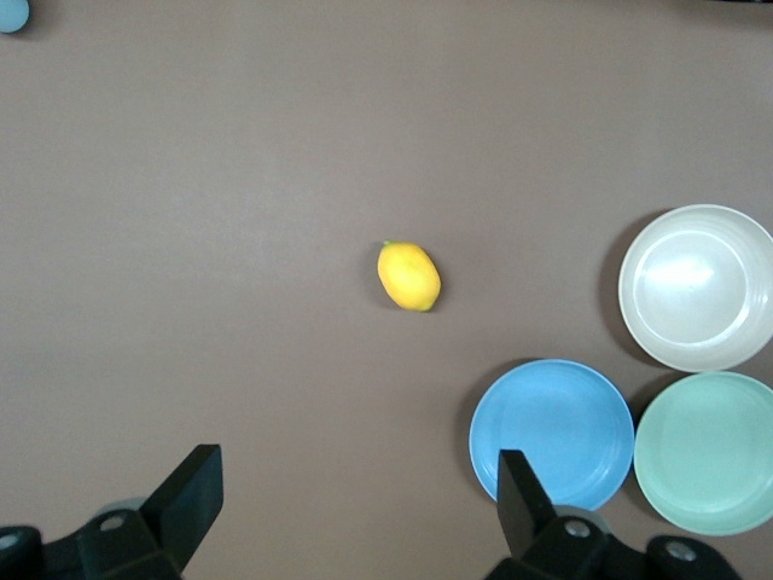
Q1. A card covers exactly one half of the image, left or right. Which half must it be if the mint green plate at (704,434) is hidden?
Options: right | left
A1. right

Q2. I want a half-size crop that includes the mint green plate at (704,434). Which half do I discard, left or right?
Options: right | left
A2. left

